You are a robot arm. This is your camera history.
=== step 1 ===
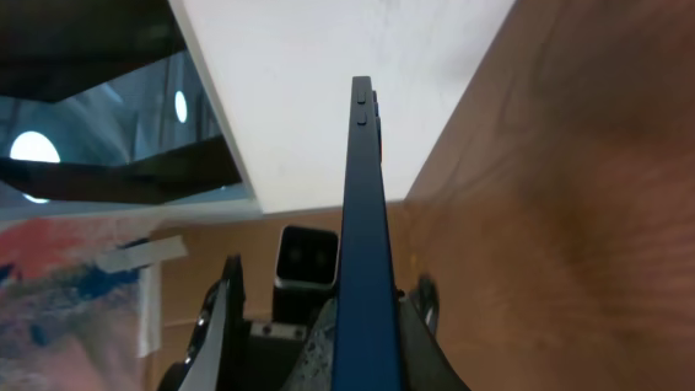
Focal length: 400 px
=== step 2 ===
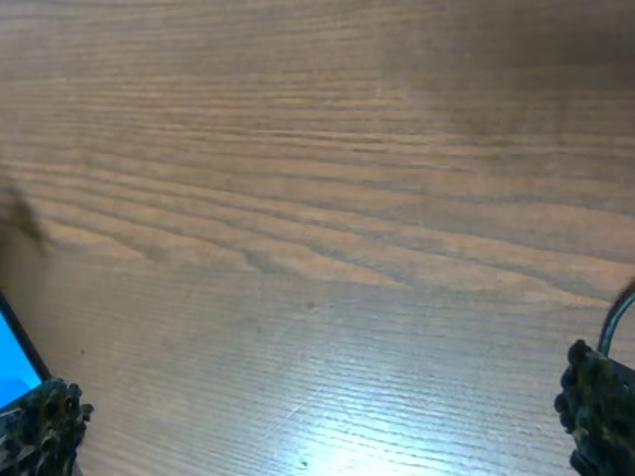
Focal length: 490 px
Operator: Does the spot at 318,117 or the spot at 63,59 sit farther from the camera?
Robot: The spot at 63,59 is the more distant one.
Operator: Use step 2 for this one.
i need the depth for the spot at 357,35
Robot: Maybe 12.0 inches.
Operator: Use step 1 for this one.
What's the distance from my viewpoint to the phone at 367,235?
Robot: Approximately 3.4 inches.
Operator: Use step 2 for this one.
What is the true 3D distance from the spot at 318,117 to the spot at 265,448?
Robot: 8.3 inches
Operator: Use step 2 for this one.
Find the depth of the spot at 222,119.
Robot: Somewhere near 13.1 inches.
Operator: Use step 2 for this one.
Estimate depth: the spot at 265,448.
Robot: The depth is 11.9 inches.
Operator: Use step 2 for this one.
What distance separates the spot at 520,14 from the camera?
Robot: Estimated at 10.8 inches.
